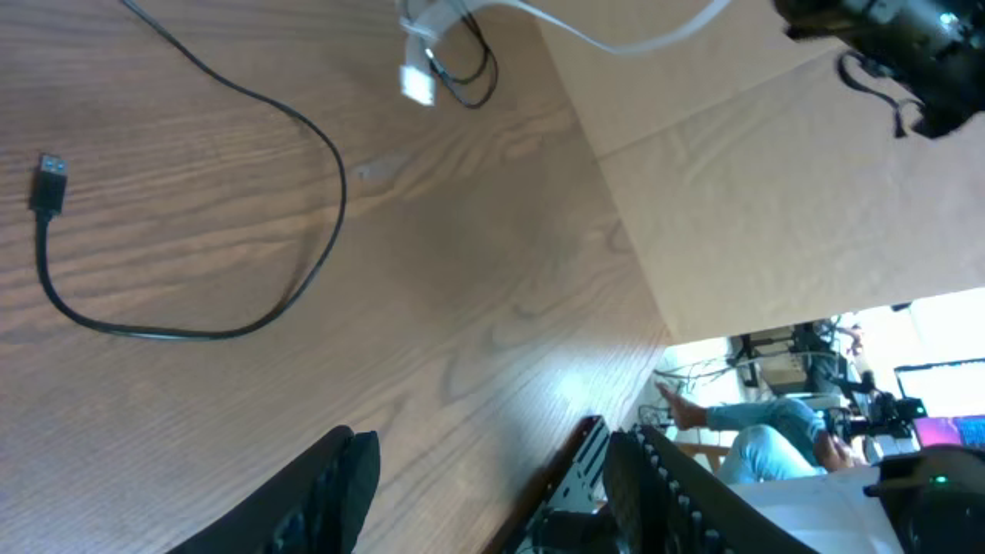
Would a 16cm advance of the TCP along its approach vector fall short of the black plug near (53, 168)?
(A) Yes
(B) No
(A) Yes

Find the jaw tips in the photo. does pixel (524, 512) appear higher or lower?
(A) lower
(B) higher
(A) lower

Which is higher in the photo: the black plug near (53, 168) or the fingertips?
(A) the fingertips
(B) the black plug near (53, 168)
(B) the black plug near (53, 168)

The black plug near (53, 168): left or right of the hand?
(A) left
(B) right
(A) left

